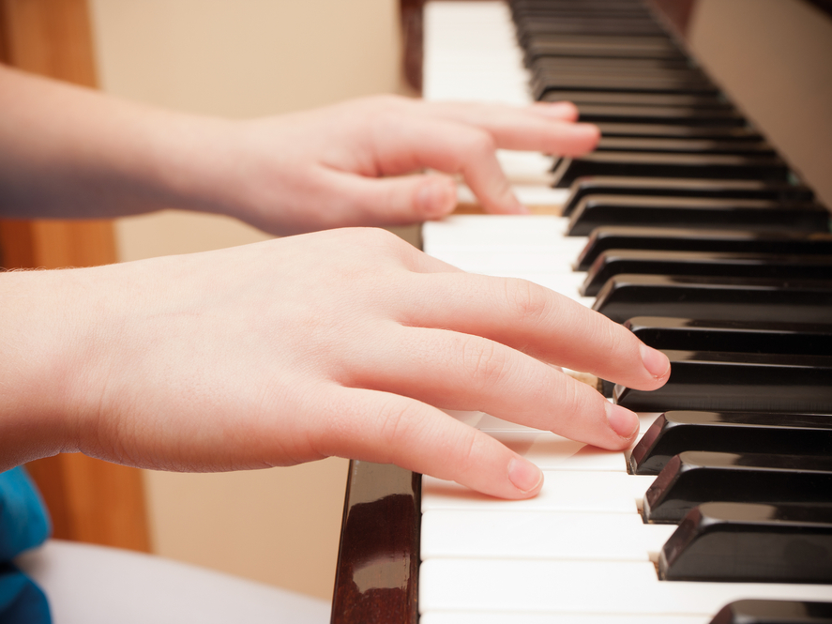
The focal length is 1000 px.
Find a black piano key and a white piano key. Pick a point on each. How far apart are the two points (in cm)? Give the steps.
Black piano key: pixel (712, 243), depth: about 31.1 cm
White piano key: pixel (540, 535), depth: about 22.0 cm
Offset in the image plane: about 9.6 cm
Depth offset = 31.1 - 22.0 = 9.1 cm
Distance = sqrt(offset in the image plane^2 + depth offset^2) = sqrt(9.6^2 + 9.1^2) = 13.2 cm
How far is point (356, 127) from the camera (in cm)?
36.0
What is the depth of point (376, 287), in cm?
24.7
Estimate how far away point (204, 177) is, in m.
0.377
